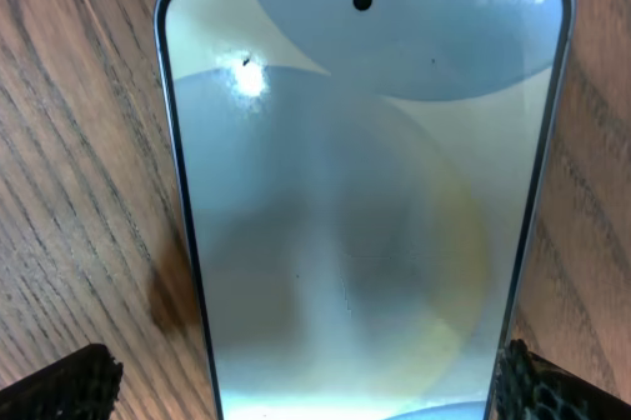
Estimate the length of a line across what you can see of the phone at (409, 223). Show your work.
Actual size ~ 7.4 cm
Endpoints: (186, 223), (531, 223)
Size in the image = 531 - 186 = 345 px
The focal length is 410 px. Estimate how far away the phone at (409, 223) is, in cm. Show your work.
Depth = focal length * actual size / size in the image = 410 * 7.4 / 345 = 8.8 cm
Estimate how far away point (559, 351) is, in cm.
11.2
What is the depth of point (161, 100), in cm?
8.6
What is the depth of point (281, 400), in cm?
10.5
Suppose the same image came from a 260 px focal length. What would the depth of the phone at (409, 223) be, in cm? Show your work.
Depth = focal length * actual size / size in the image = 260 * 7.4 / 345 = 5.6 cm
